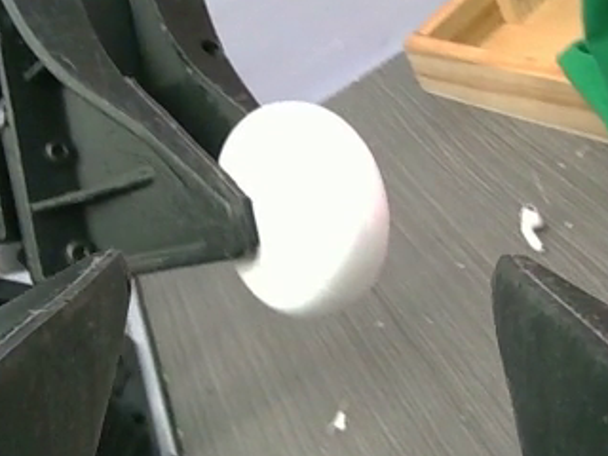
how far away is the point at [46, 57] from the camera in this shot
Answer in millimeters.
I'd say 198 mm.
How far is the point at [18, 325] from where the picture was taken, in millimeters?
Close to 105 mm.
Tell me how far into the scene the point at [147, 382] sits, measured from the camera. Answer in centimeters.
Its depth is about 54.7 cm.
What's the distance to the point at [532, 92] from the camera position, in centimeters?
Roughly 51.8 cm.
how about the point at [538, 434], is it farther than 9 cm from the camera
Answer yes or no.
yes
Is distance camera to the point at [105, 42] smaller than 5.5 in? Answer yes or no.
no
